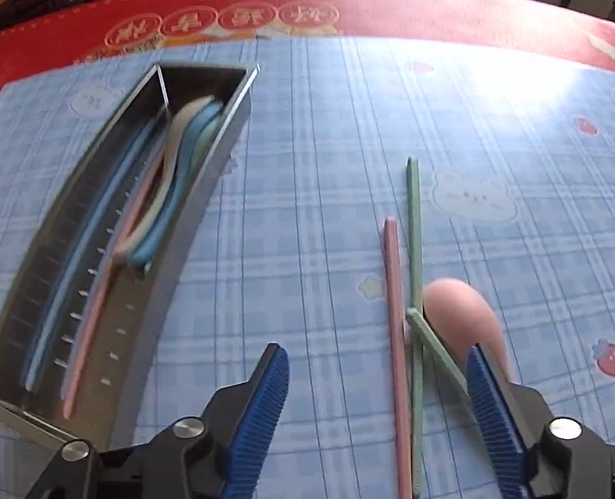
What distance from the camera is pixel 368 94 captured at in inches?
13.18

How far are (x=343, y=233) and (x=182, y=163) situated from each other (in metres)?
0.119

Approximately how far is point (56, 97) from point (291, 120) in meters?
0.264

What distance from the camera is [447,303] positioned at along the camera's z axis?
21.6 centimetres

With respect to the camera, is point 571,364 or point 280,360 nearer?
point 280,360

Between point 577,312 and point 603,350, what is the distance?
0.033 metres

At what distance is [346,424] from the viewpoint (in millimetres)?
194

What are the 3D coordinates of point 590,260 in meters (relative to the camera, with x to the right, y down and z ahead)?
(0.203, 0.009, 0.242)

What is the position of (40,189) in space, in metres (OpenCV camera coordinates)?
(-0.224, -0.047, 0.281)

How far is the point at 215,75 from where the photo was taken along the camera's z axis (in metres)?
0.297

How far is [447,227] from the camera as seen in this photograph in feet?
0.850

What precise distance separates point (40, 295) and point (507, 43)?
0.530 m

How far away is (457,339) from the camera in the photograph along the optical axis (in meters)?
0.203

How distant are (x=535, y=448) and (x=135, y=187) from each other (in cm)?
27.7

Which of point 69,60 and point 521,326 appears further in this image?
point 69,60

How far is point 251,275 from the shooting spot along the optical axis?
24.1cm

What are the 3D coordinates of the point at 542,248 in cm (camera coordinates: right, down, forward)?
(16.2, 0.0, 24.9)

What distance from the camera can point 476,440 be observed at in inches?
7.29

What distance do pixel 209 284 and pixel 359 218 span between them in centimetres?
10.4

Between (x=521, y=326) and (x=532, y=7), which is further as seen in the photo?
(x=532, y=7)

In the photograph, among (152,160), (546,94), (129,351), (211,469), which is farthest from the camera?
(546,94)

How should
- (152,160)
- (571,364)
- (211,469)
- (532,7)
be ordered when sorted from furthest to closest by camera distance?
(532,7)
(152,160)
(571,364)
(211,469)

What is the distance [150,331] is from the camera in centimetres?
19.8
